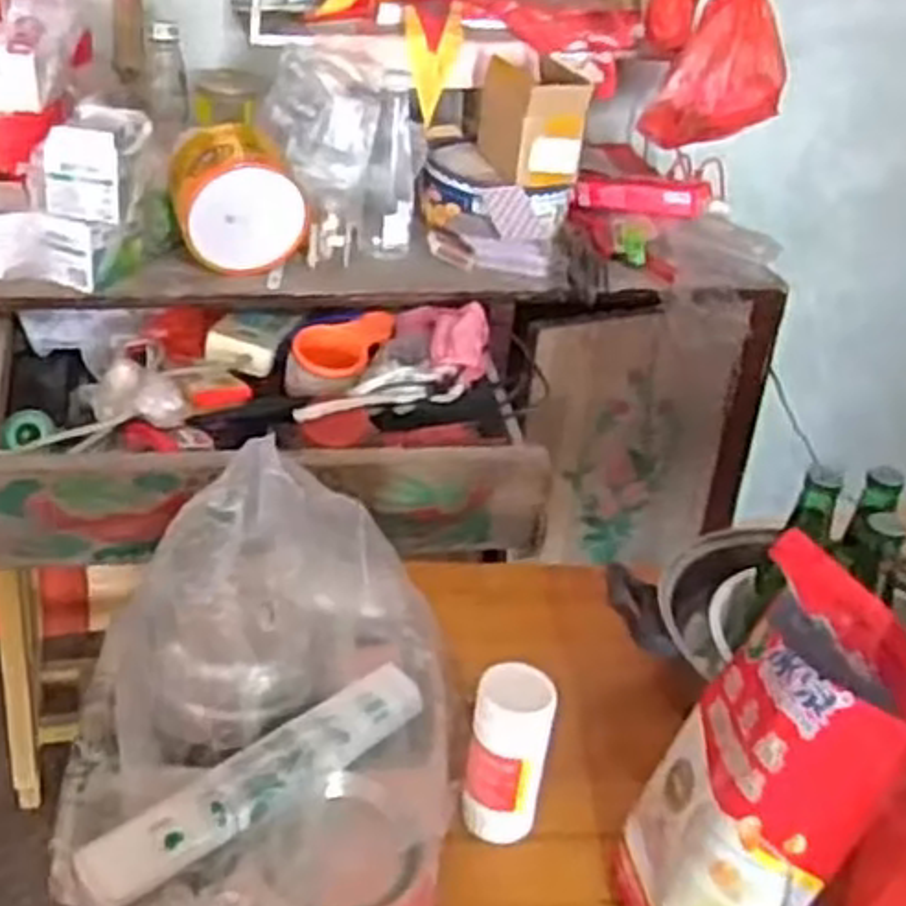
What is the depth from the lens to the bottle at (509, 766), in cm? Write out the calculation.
Edges: (523, 662), (489, 844)
Actual size across the view ≈ 12.6 cm
Size in the image = √((523 - 489)² + (844 - 662)²) = 185 px
Focal length ≈ 1150 px
Distance from the camera = focal length × actual size / size in the image = 1150 × 12.6 / 185 = 78.3 cm
